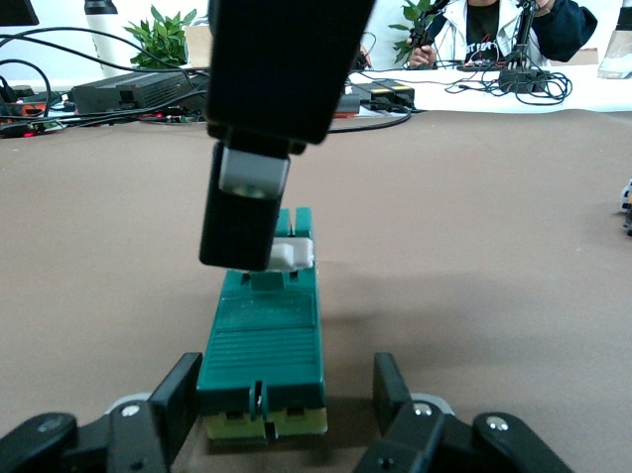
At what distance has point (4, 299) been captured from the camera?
22.5 centimetres

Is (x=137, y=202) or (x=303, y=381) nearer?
(x=303, y=381)

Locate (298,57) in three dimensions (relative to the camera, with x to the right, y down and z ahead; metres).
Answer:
(-0.005, -0.046, 0.099)

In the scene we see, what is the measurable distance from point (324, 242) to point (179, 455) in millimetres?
161

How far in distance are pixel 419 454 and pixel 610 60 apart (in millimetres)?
1146

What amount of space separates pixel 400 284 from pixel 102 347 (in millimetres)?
160

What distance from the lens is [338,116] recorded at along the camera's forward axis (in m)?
0.628

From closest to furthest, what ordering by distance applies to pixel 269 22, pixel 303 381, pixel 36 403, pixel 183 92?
pixel 269 22 < pixel 303 381 < pixel 36 403 < pixel 183 92

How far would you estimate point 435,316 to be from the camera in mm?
197

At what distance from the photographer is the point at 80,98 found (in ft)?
2.145

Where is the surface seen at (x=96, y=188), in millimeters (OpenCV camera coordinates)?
(-214, -47, 376)

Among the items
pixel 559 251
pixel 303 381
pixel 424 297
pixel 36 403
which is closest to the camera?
pixel 303 381

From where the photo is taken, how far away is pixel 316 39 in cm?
9.7

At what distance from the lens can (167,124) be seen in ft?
1.981

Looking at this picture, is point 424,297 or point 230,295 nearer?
point 230,295

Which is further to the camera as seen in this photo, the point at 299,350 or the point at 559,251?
the point at 559,251

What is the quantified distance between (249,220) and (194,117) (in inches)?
21.58

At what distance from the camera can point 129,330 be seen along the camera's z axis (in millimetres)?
197

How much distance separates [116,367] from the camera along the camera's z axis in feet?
0.577

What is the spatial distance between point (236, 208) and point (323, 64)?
0.175 feet

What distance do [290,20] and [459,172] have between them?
0.323 metres

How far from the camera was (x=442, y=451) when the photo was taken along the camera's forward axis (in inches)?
4.01

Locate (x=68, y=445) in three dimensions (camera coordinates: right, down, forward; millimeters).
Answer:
(-66, 56, 102)
